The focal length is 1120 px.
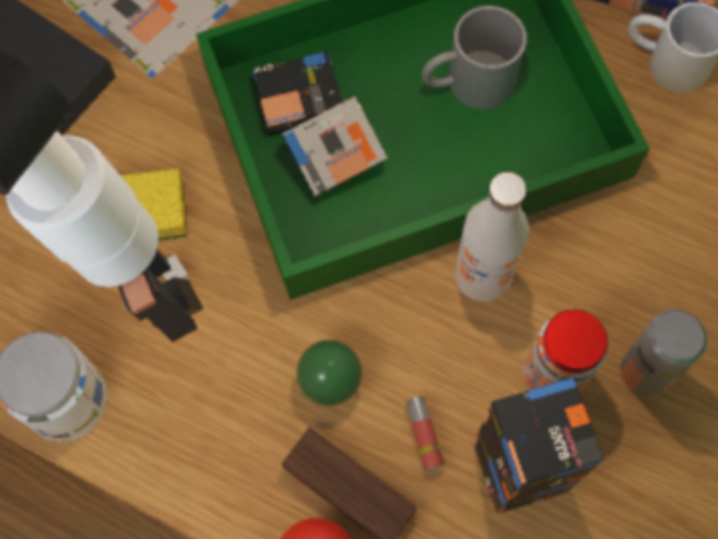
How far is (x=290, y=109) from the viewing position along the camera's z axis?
4.024 ft

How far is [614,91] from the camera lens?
3.874ft

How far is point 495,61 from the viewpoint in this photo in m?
1.271

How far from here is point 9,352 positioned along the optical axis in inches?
41.18

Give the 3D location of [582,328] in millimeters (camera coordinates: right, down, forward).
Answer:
(205, 54, 1038)

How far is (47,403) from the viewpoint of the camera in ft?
3.380

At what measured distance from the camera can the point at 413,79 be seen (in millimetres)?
1269

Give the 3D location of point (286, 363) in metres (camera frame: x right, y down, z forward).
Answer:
(-0.075, 0.096, 1.165)

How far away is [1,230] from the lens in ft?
3.988

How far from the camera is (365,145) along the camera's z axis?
1.189 m

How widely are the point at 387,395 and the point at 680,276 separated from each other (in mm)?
336

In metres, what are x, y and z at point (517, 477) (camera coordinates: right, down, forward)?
(0.131, 0.171, 0.937)

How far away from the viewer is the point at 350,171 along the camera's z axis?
1192 millimetres
